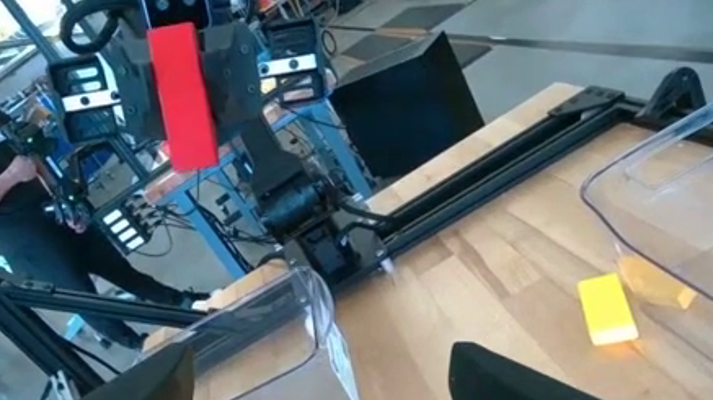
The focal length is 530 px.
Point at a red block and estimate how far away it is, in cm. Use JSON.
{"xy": [183, 95], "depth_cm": 29.2}
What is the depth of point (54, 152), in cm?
193.0
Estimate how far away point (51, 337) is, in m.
0.66
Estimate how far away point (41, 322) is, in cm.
64.7
